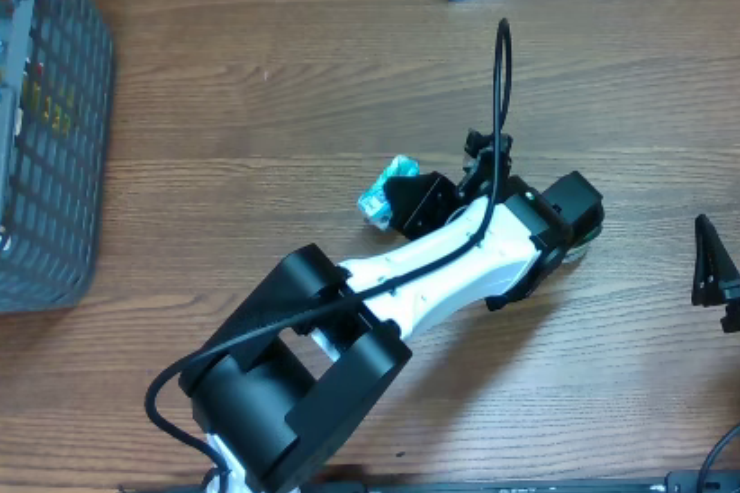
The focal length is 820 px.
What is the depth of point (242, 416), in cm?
46.6
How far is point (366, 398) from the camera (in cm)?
44.7
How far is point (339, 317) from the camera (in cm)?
48.7
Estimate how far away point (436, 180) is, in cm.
74.7
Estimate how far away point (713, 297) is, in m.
0.689
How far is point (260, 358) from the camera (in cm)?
48.1
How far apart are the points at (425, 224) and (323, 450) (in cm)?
31.3
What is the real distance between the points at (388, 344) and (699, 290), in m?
0.365
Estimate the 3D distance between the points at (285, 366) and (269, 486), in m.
0.067
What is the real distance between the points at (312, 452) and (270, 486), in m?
0.034
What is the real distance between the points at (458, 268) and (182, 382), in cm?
18.1
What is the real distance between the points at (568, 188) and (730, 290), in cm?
16.0
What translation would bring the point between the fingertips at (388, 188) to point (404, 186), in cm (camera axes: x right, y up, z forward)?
1.9, 0.2, -2.5
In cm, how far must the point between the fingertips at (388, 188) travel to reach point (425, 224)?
10.3
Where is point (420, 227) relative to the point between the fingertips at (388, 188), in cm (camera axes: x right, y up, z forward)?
4.0, -3.5, -9.0
